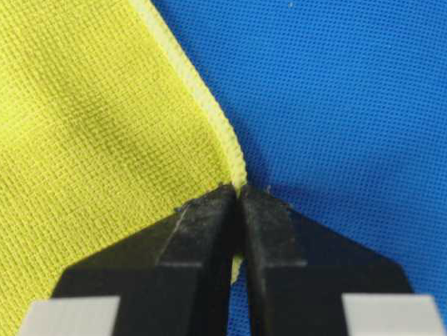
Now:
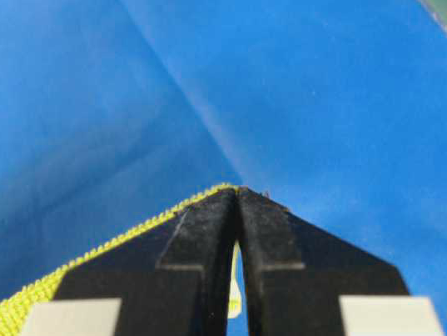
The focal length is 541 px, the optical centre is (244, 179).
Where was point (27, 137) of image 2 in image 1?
out of view
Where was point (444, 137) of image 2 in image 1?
out of view
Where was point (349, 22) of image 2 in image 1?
out of view
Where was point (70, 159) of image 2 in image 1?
out of view
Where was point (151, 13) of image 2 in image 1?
out of view
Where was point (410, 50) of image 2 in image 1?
out of view
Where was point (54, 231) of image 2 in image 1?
out of view
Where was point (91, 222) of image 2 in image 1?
out of view
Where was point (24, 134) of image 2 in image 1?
out of view
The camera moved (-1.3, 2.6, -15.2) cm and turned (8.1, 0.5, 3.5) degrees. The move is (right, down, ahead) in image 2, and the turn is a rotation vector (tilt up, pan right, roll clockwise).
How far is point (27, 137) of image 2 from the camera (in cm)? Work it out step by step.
Same point in image 1: out of view, so can't triangulate
Depth ~ 31.6 cm
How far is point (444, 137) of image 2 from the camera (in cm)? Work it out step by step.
Same point in image 1: out of view, so can't triangulate
Depth ~ 32.5 cm
